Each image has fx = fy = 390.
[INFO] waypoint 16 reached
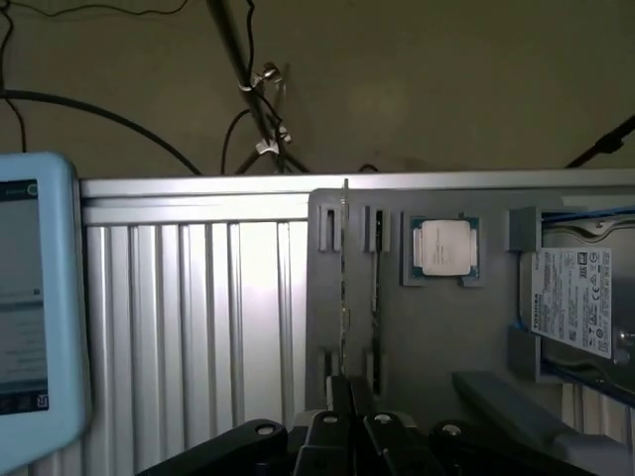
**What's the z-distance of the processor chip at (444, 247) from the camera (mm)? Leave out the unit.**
296

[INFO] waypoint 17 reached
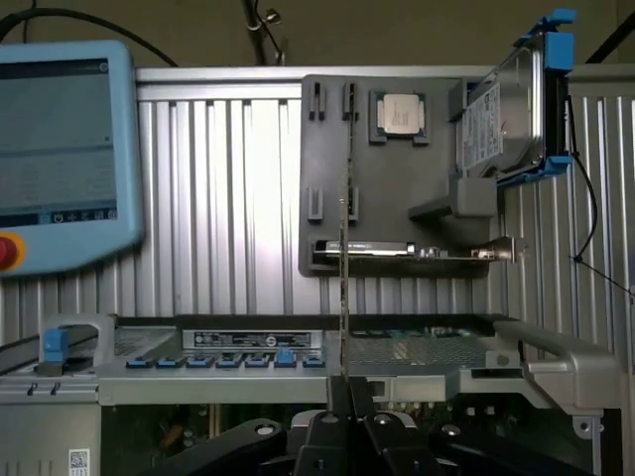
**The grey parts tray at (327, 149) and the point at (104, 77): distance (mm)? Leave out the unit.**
236

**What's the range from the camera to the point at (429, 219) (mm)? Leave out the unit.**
411

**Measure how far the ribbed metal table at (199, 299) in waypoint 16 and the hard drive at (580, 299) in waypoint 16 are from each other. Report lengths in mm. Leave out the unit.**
267

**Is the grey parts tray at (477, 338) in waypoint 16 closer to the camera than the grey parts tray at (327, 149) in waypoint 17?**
yes

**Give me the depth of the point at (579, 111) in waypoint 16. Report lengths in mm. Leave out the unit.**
1205

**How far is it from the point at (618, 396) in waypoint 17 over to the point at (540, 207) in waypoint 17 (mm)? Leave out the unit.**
234

